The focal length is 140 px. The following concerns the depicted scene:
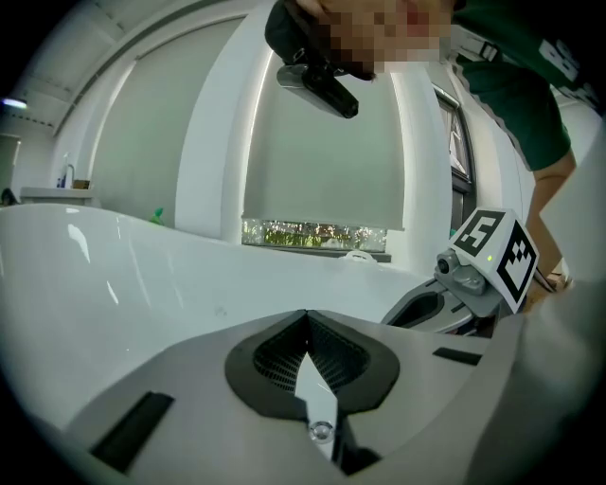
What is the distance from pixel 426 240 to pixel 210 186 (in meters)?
0.851

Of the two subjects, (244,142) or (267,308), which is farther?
(244,142)

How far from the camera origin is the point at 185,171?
381 millimetres

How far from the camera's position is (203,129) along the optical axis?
0.363 metres

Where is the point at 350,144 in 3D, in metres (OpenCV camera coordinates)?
(0.209, -0.443, 0.556)

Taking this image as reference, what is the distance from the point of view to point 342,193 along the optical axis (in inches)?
23.01

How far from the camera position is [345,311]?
1.210 ft

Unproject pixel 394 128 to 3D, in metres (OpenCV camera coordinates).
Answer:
(0.465, -0.591, 0.550)

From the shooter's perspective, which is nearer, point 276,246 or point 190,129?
point 190,129

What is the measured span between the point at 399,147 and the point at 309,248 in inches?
27.77

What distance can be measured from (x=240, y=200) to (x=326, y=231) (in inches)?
18.29

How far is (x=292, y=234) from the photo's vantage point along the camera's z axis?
0.754m

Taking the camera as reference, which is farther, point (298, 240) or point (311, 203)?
point (298, 240)

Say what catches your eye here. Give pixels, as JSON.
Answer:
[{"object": "window strip", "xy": [312, 235]}, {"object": "small chrome round", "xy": [321, 432]}]

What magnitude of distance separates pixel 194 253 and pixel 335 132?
2.388 feet

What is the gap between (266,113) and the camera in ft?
1.686

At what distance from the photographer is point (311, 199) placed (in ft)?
1.909

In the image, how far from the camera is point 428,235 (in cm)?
49.1
